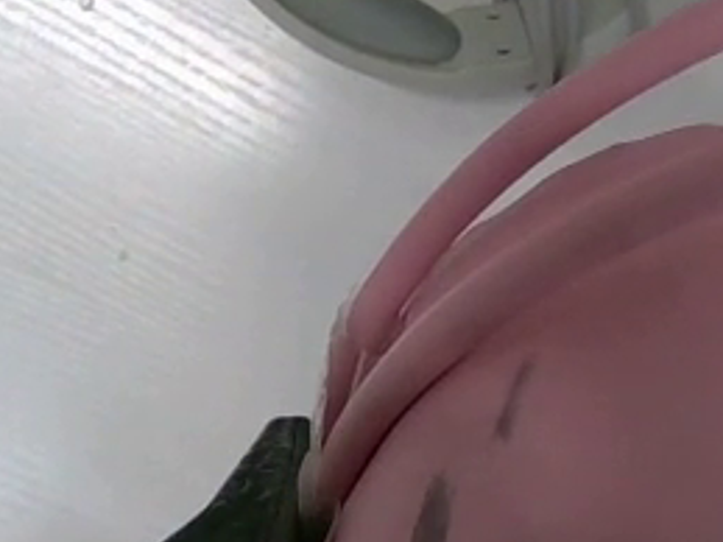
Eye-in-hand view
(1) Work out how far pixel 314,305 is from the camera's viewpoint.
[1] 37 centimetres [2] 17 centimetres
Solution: 1
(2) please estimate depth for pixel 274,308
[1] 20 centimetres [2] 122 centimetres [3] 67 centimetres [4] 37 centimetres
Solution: 4
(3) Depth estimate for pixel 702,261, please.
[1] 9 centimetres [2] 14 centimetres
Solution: 1
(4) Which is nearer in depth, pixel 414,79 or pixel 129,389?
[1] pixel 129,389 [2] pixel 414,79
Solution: 2
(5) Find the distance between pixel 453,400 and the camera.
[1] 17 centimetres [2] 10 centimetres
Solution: 2
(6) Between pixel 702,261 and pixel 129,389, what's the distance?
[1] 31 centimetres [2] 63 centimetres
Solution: 1
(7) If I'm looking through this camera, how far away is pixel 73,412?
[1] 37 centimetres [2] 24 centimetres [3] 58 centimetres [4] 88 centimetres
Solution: 1
